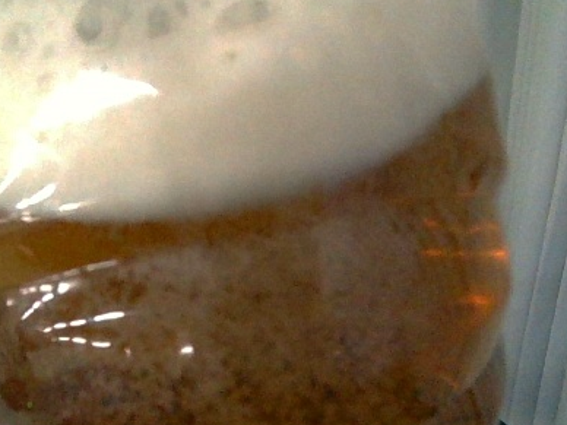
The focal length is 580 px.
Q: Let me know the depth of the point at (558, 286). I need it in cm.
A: 60.6
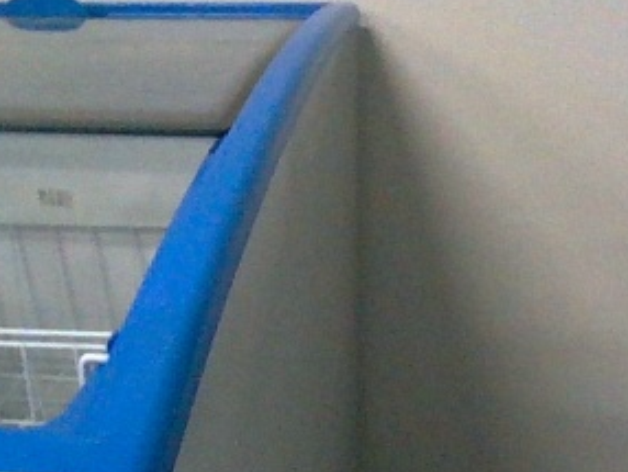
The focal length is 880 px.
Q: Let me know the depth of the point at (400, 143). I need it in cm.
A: 75.8
